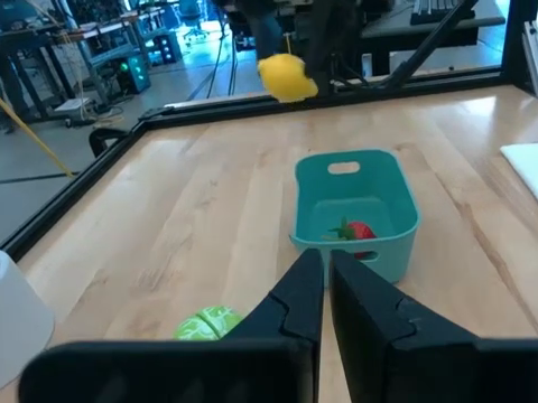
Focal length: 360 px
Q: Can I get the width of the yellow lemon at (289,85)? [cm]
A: 3.8 cm.
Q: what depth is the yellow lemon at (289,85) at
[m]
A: 0.340 m.
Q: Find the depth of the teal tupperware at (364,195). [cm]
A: 41.4 cm.
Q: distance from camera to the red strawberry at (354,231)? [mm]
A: 323 mm.
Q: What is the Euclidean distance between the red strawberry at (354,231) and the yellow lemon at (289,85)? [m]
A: 0.148 m.
